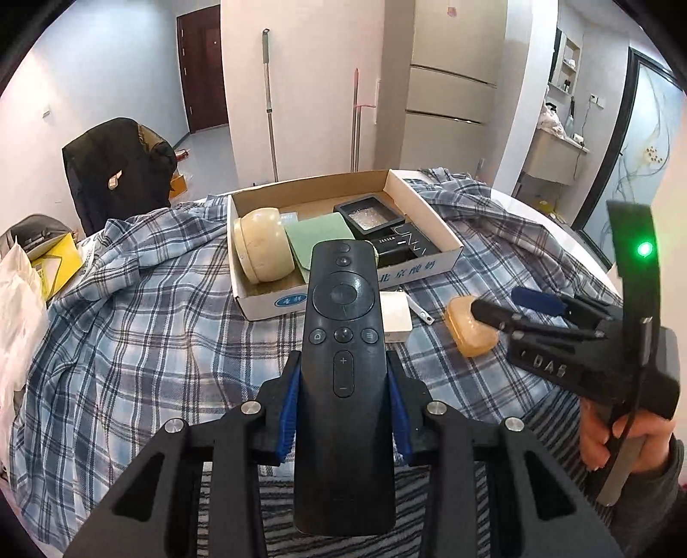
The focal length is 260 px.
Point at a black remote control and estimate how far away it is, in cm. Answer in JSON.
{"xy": [344, 450], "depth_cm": 8.2}
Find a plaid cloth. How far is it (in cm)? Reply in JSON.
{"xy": [151, 340], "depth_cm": 22.0}
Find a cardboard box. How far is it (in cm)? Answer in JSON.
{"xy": [313, 196], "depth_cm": 36.4}
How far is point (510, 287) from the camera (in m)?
0.286
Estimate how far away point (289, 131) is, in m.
1.420
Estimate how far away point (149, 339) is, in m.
0.220
